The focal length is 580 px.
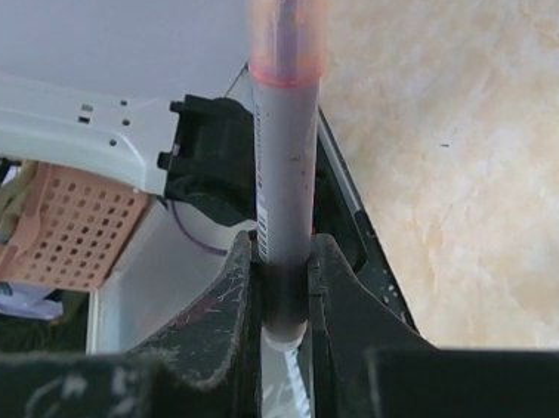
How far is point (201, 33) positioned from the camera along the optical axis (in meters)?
0.74

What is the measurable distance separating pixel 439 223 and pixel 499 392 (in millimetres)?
381

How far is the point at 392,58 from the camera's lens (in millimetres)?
504

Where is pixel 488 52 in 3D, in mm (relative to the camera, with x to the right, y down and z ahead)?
(152, -114, 406)

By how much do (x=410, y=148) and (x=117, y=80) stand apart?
0.46 metres

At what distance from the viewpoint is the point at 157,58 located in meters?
0.75

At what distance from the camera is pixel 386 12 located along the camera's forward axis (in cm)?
53.5

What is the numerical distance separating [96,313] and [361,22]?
0.66 meters

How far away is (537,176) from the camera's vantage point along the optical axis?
343 mm

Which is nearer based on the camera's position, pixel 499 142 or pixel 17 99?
pixel 499 142

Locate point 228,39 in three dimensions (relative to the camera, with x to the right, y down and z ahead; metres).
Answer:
(-0.067, -0.223, 0.748)

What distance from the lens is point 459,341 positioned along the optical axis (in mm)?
359

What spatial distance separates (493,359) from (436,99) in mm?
429

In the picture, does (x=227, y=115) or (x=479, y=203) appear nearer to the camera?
(x=479, y=203)

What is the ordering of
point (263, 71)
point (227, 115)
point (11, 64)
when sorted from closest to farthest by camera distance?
point (263, 71) < point (227, 115) < point (11, 64)

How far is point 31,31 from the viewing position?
2.280 feet

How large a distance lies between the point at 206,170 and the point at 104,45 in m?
0.37

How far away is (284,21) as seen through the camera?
83 millimetres

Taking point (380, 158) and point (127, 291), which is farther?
point (127, 291)

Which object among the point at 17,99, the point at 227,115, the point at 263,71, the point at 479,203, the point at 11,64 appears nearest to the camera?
the point at 263,71

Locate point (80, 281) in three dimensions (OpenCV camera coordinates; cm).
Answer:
(-32.1, 11.6, 96.6)

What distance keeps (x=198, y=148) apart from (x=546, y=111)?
249 mm

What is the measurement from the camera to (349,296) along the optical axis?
0.330 feet
